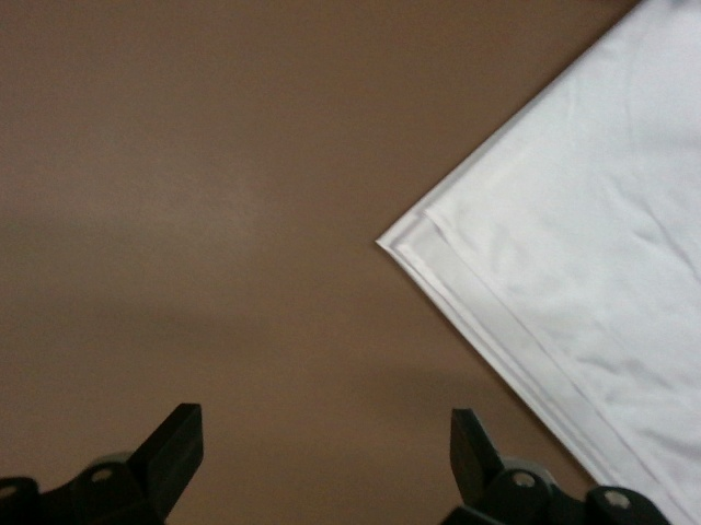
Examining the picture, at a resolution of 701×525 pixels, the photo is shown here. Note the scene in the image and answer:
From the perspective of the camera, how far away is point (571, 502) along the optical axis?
0.104m

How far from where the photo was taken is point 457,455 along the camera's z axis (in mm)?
140

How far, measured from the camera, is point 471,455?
12.3 centimetres

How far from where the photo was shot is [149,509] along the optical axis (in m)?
0.086

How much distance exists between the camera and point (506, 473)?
0.108m

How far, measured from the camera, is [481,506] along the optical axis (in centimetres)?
9.3

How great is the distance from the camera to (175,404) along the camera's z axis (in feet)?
1.043

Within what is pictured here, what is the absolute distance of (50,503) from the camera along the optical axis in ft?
0.334

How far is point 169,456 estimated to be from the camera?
0.125 meters
